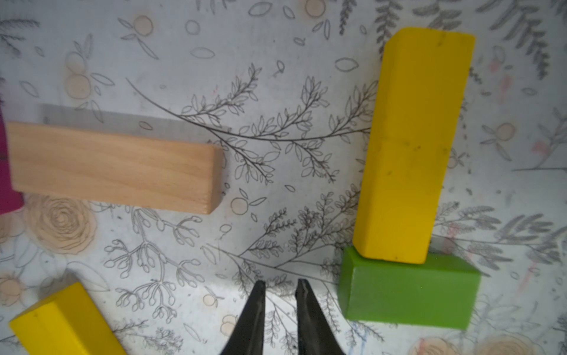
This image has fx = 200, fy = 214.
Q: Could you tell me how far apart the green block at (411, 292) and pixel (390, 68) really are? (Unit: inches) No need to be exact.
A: Roughly 4 inches
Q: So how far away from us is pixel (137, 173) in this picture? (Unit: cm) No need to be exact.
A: Roughly 9 centimeters
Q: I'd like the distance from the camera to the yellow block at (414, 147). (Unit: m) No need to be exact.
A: Roughly 0.08 meters
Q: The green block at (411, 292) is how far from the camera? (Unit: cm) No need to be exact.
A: Roughly 9 centimeters
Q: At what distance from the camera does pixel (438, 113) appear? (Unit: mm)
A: Roughly 81 millimeters
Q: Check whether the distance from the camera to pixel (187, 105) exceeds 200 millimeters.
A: No
